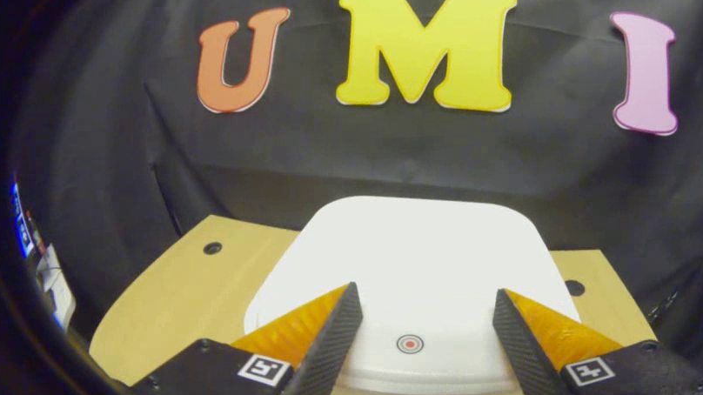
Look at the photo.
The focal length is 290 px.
camera range to the surface at (632, 311): 28 centimetres
depth of the surface at (606, 20): 24 centimetres
3D distance between the surface at (378, 150) and the surface at (399, 144): 4 centimetres
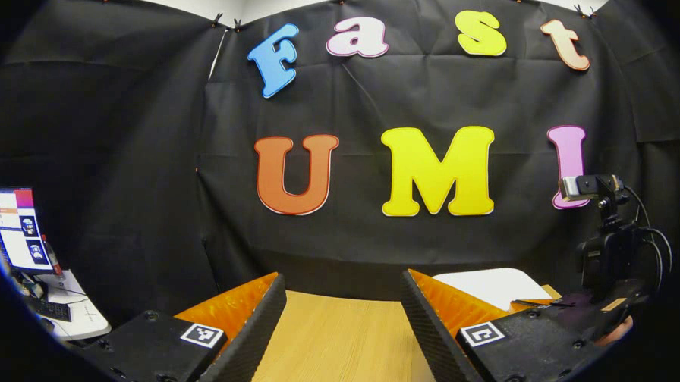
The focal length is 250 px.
camera range to the surface at (380, 198): 66 centimetres
depth of the surface at (363, 170): 67 centimetres
3D distance between the surface at (363, 170) and the surface at (496, 92): 48 centimetres
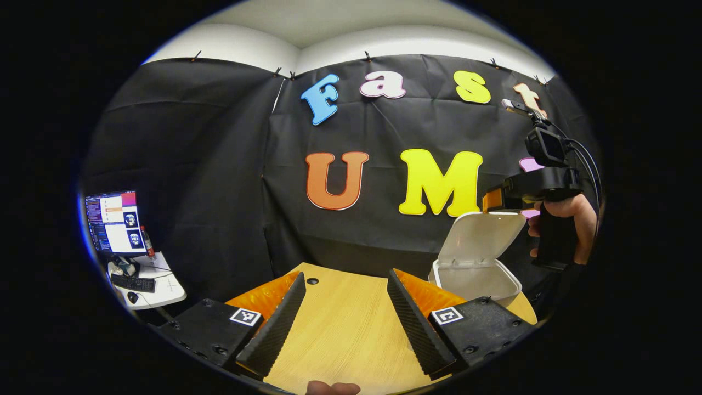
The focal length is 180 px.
camera range to the surface at (410, 186): 67 centimetres
depth of the surface at (356, 89): 67 centimetres
3D distance between the surface at (412, 72) and the surface at (305, 123): 61 centimetres
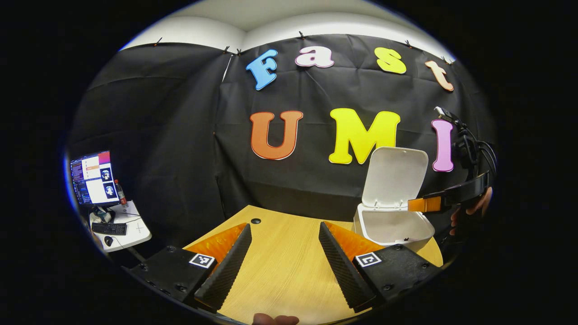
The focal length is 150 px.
camera range to the surface at (239, 133): 76 centimetres
depth of the surface at (372, 114): 56 centimetres
3D distance between the surface at (178, 139) and the surface at (249, 61): 68 centimetres
